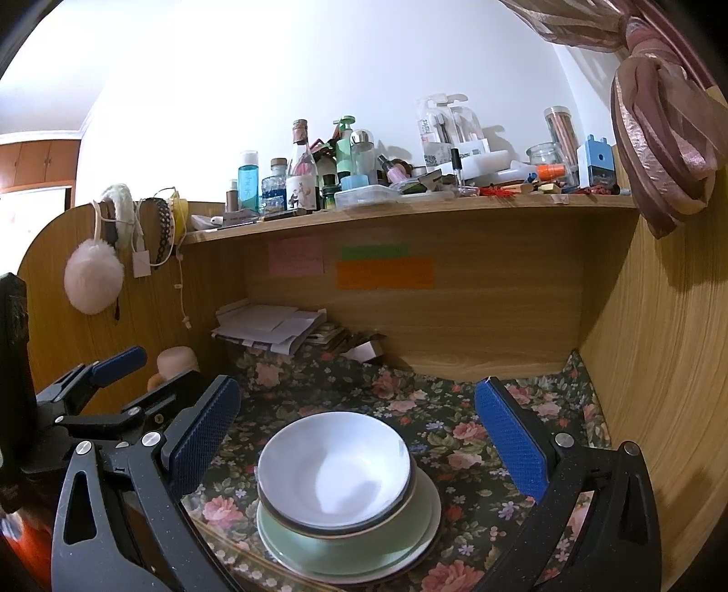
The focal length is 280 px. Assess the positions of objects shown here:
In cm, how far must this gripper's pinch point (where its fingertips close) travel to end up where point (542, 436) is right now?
8.6

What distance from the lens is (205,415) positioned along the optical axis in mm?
78

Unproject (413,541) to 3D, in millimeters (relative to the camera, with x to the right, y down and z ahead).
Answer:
(54, 227, 191)

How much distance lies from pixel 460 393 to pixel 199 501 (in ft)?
1.65

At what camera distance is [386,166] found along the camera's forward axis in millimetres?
435

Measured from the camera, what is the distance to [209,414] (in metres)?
0.08

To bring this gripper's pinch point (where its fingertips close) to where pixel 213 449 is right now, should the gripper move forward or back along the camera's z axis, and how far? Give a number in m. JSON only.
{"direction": "back", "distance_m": 0.052}

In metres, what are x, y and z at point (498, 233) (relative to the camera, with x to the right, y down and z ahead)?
(0.268, -0.129, 0.471)

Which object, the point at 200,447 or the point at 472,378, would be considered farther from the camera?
the point at 472,378

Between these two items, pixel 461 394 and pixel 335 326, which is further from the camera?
pixel 335 326

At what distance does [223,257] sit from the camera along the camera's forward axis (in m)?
0.61

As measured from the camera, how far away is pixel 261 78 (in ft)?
1.86

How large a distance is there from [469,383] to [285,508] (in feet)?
1.51

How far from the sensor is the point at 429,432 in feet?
1.33

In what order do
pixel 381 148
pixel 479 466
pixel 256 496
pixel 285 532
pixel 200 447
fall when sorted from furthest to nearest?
pixel 381 148 → pixel 479 466 → pixel 256 496 → pixel 285 532 → pixel 200 447

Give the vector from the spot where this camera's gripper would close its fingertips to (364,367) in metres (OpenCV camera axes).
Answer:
(0.014, 0.088, 0.397)

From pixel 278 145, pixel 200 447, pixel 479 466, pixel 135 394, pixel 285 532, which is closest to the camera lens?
pixel 200 447

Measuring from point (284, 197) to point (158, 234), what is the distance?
9.99 inches

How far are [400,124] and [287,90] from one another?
322 mm

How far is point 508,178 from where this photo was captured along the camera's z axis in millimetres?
309

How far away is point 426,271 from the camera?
1.769 ft

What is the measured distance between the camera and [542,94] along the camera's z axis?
1.194 feet

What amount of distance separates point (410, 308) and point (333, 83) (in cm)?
55.3

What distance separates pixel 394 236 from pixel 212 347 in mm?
464

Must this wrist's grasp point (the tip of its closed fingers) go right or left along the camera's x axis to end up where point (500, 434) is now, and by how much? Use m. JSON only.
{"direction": "right", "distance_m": 0.050}

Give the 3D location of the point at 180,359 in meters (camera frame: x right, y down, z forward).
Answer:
(-0.313, 0.102, 0.423)
